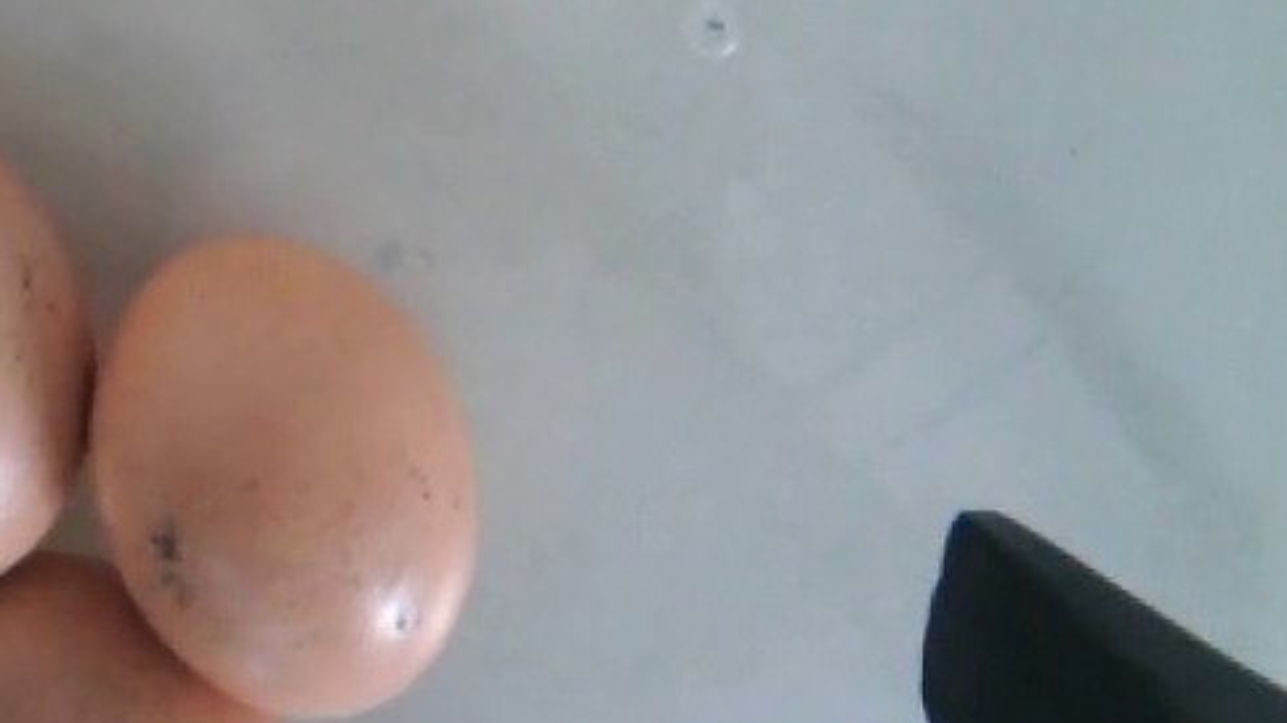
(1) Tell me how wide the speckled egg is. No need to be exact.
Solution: ~42 mm
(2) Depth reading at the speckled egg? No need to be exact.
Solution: ~132 mm
